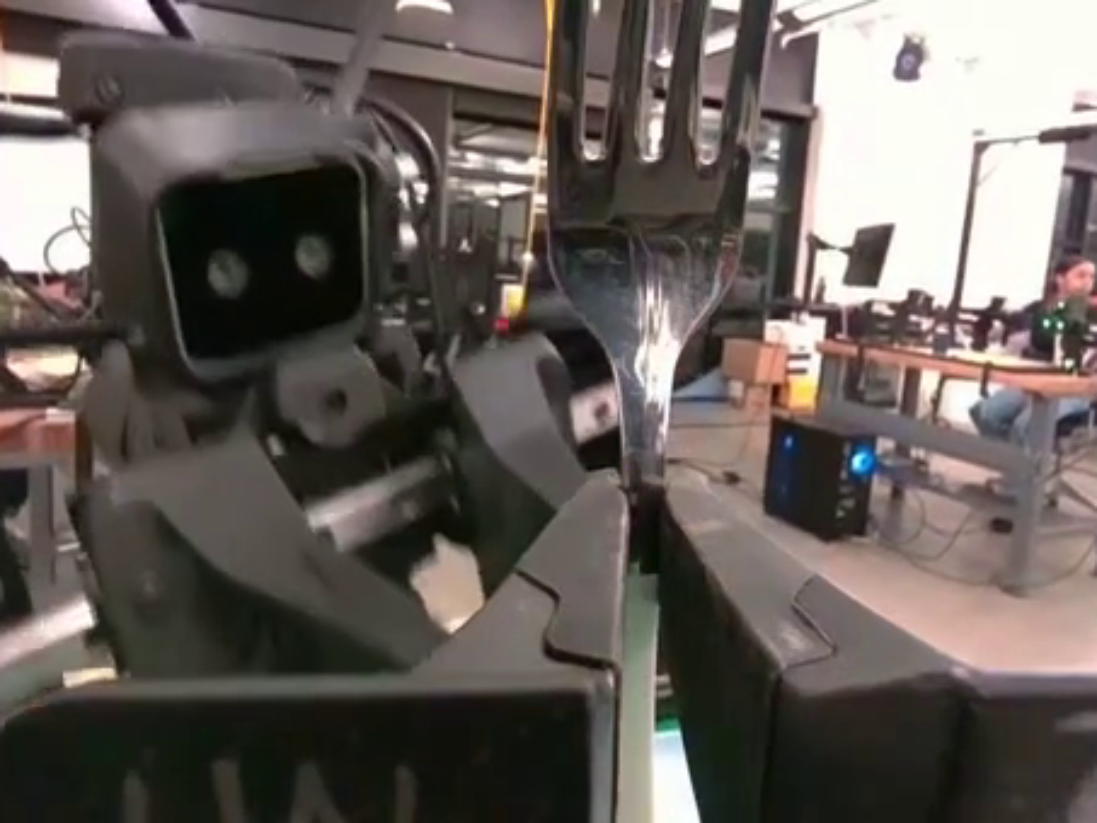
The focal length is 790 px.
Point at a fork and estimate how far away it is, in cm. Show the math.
Position in the image: (647, 209)
Endpoints: (550, 224), (738, 235)
Size in pixels = sqrt((738 - 550)**2 + (235 - 224)**2) = 188 px
Physical size ~ 2.6 cm
Depth = focal length * physical size / size in pixels = 790 * 2.6 / 188 = 10.9 cm
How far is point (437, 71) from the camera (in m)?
4.280
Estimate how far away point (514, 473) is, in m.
0.135
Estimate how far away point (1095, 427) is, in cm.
301.4
